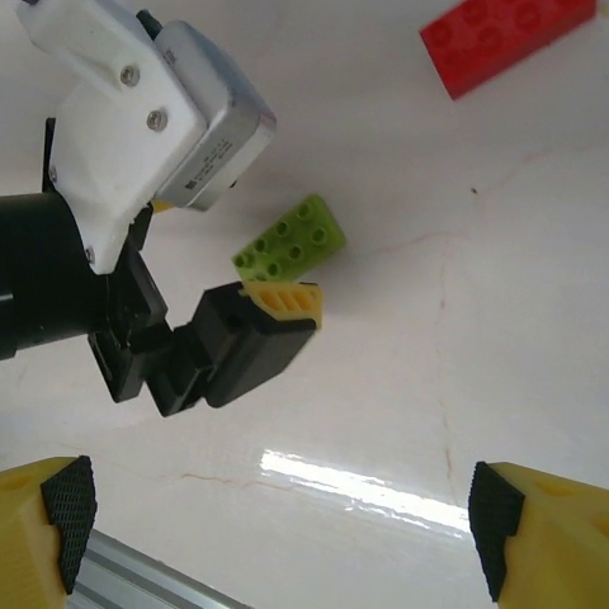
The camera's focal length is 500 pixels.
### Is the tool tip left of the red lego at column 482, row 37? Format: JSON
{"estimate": true}

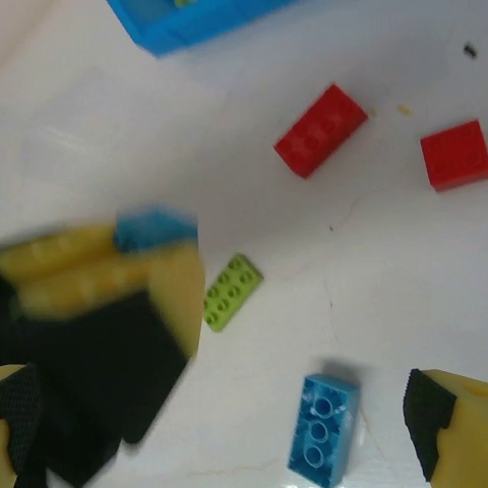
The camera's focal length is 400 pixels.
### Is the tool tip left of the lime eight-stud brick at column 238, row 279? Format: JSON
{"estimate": true}

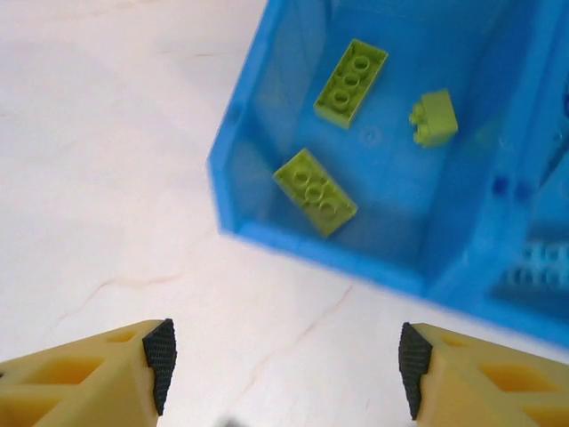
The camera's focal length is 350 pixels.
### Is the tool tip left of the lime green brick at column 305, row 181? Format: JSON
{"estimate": true}

